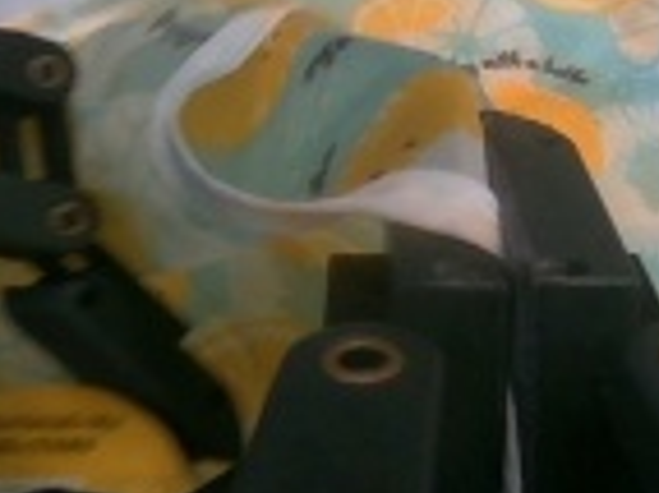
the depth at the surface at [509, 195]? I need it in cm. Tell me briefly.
It's 9.5 cm away.
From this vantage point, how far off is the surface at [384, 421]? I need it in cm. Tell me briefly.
It's about 6.7 cm away.
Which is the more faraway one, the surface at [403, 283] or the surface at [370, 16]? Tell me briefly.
The surface at [370, 16], I'd say.
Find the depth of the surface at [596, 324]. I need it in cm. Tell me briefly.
The depth is 7.9 cm.
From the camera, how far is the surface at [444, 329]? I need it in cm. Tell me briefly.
It's about 8.3 cm away.
